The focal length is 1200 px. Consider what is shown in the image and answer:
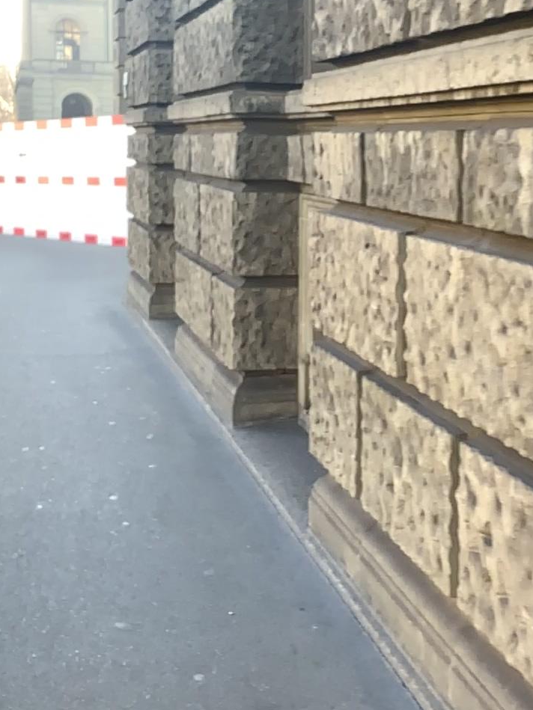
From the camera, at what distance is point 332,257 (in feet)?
14.1

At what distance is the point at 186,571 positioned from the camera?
174 inches

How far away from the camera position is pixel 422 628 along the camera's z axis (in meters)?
3.54

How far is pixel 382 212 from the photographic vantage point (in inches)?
146

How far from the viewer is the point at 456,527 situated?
10.4 ft

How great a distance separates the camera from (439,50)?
310cm

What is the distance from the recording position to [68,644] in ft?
12.6

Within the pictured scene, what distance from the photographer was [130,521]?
4.99 metres

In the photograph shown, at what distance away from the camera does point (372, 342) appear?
3827mm
